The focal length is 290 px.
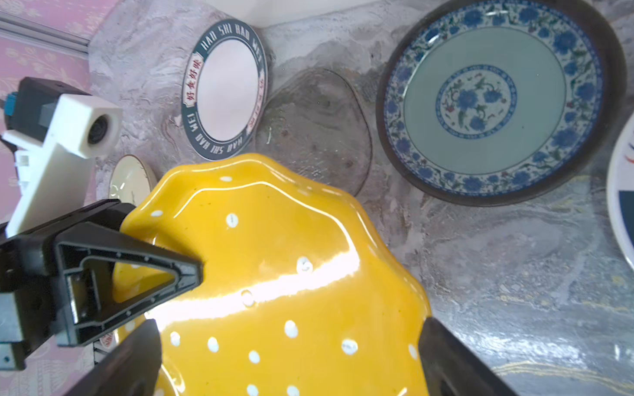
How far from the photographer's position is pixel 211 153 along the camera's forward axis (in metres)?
0.403

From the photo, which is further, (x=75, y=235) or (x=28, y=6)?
(x=28, y=6)

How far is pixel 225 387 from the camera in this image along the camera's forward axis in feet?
0.631

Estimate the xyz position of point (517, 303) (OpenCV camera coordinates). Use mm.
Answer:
(146, 71, 240)

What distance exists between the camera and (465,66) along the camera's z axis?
0.792 ft

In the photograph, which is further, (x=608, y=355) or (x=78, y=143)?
(x=608, y=355)

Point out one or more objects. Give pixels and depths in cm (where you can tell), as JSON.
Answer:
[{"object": "teal patterned plate", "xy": [500, 95], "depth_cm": 23.1}, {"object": "lettered dark-rimmed plate", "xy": [225, 89], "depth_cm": 39.5}, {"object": "clear glass plate", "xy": [319, 126]}]

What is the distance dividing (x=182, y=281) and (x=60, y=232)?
0.242ft

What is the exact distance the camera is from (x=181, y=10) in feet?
1.475

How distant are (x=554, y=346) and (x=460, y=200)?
0.109 m

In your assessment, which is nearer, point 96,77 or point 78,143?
point 78,143

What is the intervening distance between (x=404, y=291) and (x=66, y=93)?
0.206 meters

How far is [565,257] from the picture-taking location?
224mm

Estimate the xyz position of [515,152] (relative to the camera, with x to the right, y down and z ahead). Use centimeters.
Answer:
(14.4, -3.2, 22.8)

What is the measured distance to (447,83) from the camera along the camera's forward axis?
9.80 inches

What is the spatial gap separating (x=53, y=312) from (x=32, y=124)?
103 millimetres

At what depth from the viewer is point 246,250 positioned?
0.172 metres

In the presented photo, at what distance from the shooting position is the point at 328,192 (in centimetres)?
14.6
